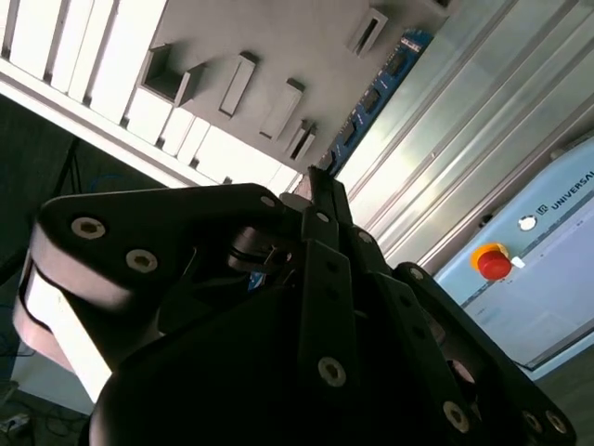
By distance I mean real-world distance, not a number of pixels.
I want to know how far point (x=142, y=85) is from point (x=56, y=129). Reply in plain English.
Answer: 115.2 cm
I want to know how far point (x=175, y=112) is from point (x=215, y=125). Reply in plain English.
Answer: 4.4 cm
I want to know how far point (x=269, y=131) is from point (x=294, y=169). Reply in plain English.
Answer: 4.9 cm
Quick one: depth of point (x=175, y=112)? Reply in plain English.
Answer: Looks like 36.3 cm.
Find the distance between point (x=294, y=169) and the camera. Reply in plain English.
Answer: 37.7 cm.
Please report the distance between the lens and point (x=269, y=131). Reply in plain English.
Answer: It's 35.0 cm away.
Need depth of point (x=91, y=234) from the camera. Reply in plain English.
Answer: I'd say 7.4 cm.
